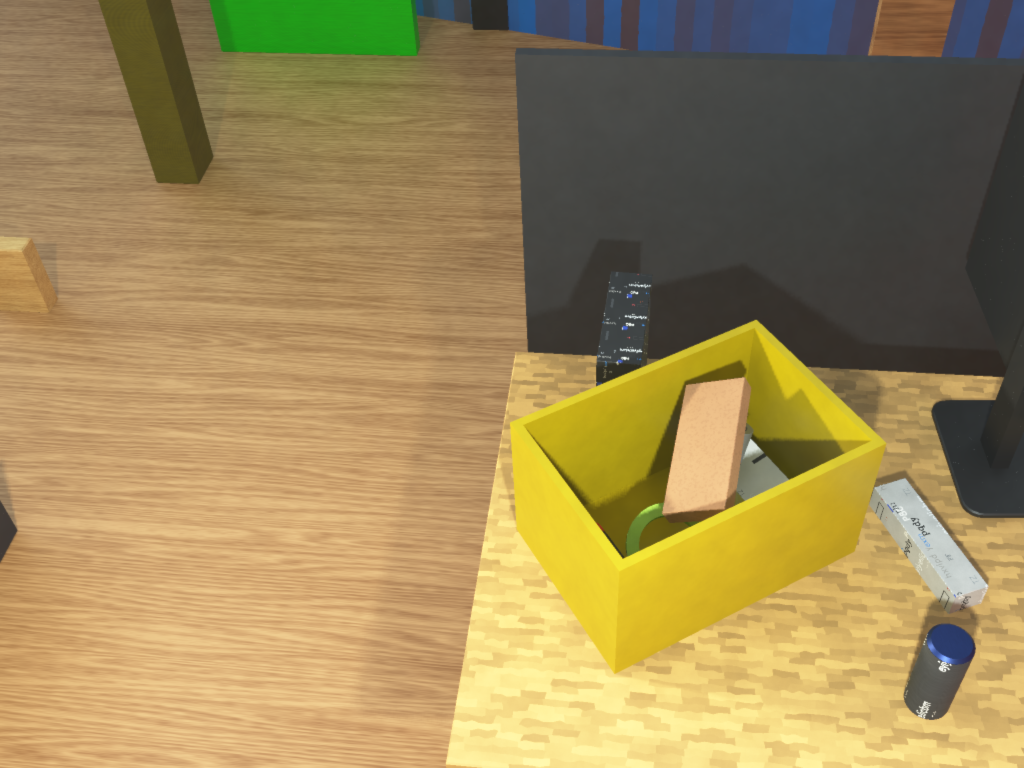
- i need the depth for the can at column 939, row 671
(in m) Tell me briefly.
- 1.26 metres from the camera.
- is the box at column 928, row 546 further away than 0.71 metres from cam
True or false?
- true
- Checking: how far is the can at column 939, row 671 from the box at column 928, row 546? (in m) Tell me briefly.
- Roughly 0.24 metres.
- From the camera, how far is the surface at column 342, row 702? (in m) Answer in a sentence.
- The camera is 2.40 metres from the surface at column 342, row 702.
